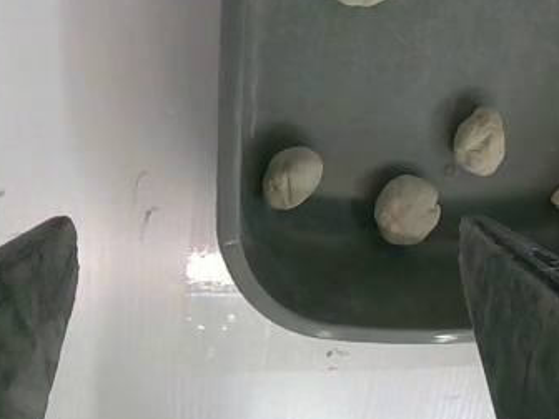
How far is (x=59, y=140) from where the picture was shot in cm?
28.4

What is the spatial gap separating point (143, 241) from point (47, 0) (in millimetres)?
119

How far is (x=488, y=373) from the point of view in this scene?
0.439 ft

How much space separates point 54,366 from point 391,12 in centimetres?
22.0

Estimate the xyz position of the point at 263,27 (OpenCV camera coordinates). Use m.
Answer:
(-0.007, -0.080, 0.280)

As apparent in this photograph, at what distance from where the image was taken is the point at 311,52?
11.42 inches

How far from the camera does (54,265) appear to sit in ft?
0.442

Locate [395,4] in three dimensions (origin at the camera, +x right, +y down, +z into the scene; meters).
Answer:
(0.053, -0.094, 0.289)

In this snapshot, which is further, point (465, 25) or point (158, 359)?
point (158, 359)

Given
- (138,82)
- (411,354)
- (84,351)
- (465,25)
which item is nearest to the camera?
(138,82)

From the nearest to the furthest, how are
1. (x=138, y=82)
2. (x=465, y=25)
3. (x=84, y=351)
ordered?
(x=138, y=82) < (x=465, y=25) < (x=84, y=351)

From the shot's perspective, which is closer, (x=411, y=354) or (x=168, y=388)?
(x=168, y=388)

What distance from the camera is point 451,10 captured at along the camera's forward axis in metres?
0.297

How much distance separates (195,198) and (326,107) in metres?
0.076

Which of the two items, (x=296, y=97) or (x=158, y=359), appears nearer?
(x=296, y=97)

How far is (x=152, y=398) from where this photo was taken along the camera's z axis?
35.3 cm

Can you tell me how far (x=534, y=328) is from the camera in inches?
4.31

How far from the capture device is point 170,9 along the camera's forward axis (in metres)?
0.271

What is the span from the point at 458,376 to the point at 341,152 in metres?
0.170

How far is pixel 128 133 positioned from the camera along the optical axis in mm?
290

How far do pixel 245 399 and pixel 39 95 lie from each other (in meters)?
0.199

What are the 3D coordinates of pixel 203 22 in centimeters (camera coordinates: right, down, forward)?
(-3.3, -8.1, 27.6)

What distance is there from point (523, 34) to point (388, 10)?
2.84 inches
